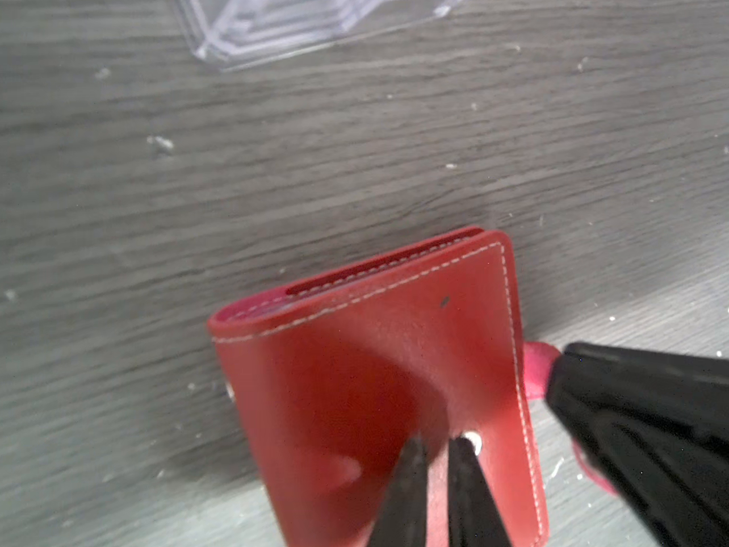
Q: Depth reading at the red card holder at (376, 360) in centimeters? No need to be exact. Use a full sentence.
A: In camera coordinates, the red card holder at (376, 360) has a depth of 9 centimeters.
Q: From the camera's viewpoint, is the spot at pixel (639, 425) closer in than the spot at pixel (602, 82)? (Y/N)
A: Y
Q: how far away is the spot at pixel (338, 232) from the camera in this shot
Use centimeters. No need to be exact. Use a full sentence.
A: In this image, the depth of the spot at pixel (338, 232) is roughly 10 centimeters.
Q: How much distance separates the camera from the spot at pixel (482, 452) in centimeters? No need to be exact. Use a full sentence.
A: The distance between the lens and the spot at pixel (482, 452) is 10 centimeters.
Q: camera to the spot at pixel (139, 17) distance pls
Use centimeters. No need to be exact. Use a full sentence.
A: Relative to the camera, the spot at pixel (139, 17) sits at a depth of 8 centimeters.
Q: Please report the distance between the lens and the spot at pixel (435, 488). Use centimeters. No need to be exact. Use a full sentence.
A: Looking through the camera, the spot at pixel (435, 488) is about 10 centimeters away.
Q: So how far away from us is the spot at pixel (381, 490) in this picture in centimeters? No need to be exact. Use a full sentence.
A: The estimated depth of the spot at pixel (381, 490) from the camera is 9 centimeters.
